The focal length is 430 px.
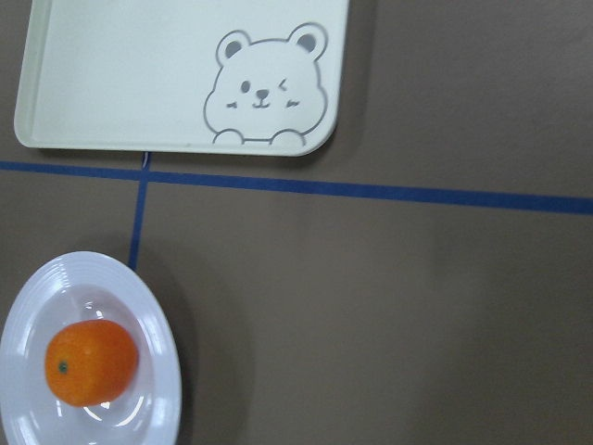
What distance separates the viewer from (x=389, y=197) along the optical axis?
12.00 inches

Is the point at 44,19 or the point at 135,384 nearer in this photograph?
the point at 135,384

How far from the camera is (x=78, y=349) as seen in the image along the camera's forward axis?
0.340m

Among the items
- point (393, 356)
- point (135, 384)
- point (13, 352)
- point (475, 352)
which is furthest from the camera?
point (13, 352)

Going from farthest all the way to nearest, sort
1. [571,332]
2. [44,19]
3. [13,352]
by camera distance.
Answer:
[44,19], [13,352], [571,332]

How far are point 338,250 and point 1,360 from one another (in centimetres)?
34.8

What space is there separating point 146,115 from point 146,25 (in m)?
0.092

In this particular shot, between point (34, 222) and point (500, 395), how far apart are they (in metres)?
0.470

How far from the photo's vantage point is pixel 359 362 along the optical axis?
0.994 ft

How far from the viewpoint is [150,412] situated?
347 millimetres

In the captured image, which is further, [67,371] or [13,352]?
[13,352]

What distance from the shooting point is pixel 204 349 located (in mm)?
358

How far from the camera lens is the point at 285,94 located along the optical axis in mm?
346

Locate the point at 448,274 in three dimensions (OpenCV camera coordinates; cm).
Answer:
(10.0, 3.6, 28.4)

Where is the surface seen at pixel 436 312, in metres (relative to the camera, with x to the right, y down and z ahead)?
(0.092, 0.061, 0.285)

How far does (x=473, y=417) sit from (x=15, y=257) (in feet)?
1.565

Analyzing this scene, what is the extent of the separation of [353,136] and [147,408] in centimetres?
27.9

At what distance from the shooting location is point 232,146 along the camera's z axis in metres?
0.360

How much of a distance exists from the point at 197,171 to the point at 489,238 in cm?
24.1

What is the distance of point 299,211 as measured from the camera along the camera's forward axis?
0.333 meters

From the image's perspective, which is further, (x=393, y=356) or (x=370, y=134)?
(x=370, y=134)

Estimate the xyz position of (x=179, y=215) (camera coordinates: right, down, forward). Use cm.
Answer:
(-10.6, -0.5, 38.2)

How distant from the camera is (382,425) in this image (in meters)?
0.293
